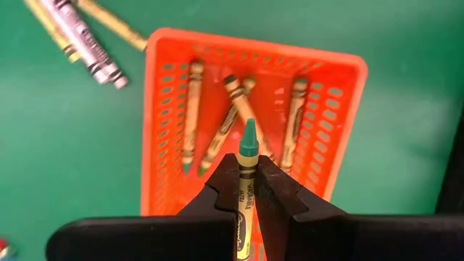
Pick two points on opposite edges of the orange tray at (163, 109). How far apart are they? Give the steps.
True size ≈ 11.4 cm
Edge pixels: (143, 121), (351, 127)
Size in the image = √((351 - 143)² + (127 - 121)²) = 208 px
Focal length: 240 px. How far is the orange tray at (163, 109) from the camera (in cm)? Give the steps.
Distance from the camera = focal length × true size / size in the image = 240 × 11.4 / 208 = 13.2 cm
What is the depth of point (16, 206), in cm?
22.6
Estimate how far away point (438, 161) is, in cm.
18.9
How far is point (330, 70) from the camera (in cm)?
13.8
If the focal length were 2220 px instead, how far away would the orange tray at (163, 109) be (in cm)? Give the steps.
Distance from the camera = focal length × true size / size in the image = 2220 × 11.4 / 208 = 121.7 cm
